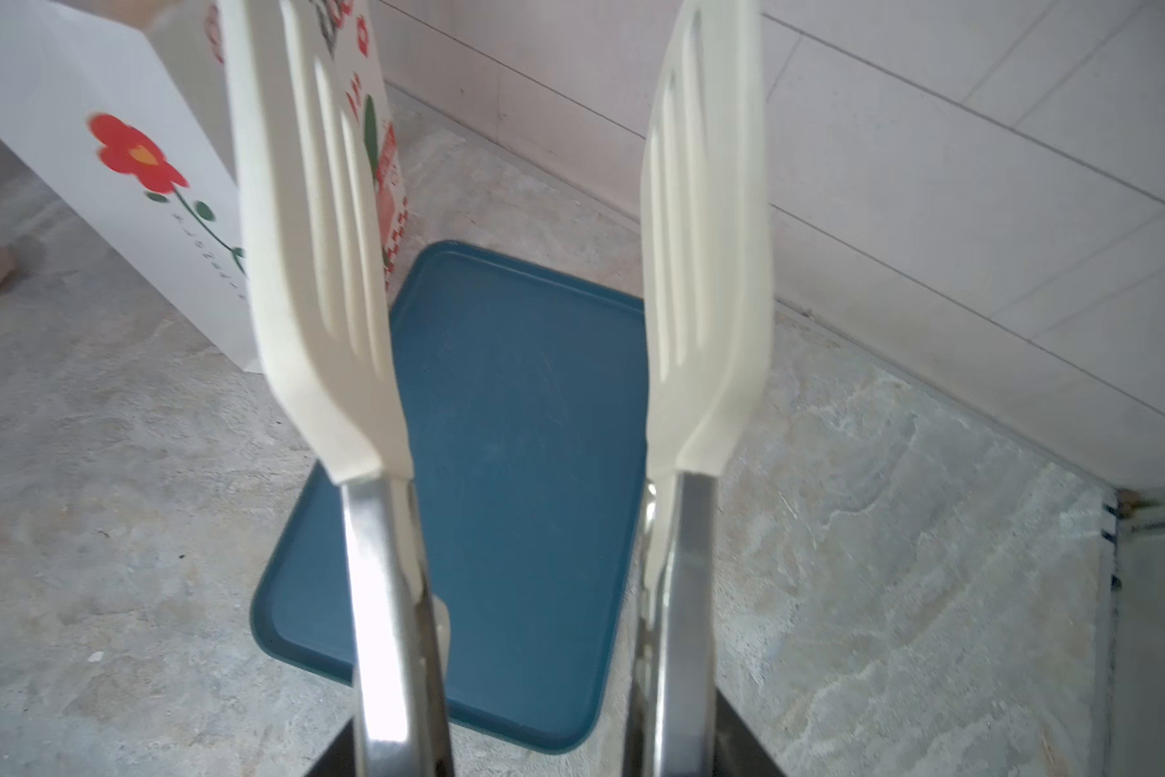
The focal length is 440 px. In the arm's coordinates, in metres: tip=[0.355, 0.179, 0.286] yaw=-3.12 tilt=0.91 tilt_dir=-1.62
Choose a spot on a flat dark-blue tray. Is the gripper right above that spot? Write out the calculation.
Flat dark-blue tray: at (520, 438)
Where the gripper would land: (501, 649)
Gap right in the image ≈ 0.012 m
Gap up in the image ≈ 0.157 m
Image right, in the arm's axes = (cos(yaw), sin(yaw)) = (cos(-3.12), sin(-3.12)) = (-1.000, -0.022)
Image up, in the arm's axes = (-sin(yaw), cos(yaw)) = (0.022, -1.000)
Move = gap right × image right + gap up × image up = 0.012 × (-1.000, -0.022) + 0.157 × (0.022, -1.000) = (-0.009, -0.157) m
Goal = tip + move = (0.355, 0.179) + (-0.009, -0.157) = (0.346, 0.022) m
Distance to move = √((-0.009)² + (-0.157)²) = 0.157 m
Lined up (within 0.02 m)? 0.157 ≥ 0.02, so no
